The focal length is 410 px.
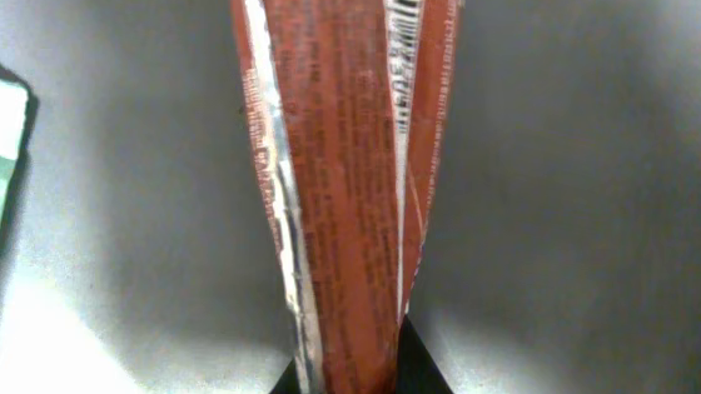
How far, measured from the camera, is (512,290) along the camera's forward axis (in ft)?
0.318

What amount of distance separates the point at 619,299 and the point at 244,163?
0.313 feet

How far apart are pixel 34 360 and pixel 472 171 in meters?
0.108

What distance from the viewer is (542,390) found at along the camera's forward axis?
102mm

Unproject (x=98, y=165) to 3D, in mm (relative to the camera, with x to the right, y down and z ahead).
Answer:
(-53, -7, 87)

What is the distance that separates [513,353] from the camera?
0.100 m

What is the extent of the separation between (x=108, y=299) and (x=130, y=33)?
0.190 feet

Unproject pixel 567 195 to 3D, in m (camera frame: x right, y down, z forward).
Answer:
(0.051, 0.000, 0.094)

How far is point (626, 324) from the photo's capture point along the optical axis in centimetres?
9.9

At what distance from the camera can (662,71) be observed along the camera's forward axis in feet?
0.298

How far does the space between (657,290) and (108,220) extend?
130 mm

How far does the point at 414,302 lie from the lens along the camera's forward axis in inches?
3.79

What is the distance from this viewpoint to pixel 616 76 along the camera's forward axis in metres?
0.090

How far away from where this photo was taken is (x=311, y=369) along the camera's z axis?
0.062m

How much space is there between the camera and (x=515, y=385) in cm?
10.1

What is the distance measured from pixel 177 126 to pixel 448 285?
71 millimetres

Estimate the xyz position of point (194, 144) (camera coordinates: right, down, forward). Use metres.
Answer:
(-0.033, -0.011, 0.088)

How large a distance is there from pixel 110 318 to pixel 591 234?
0.113 meters
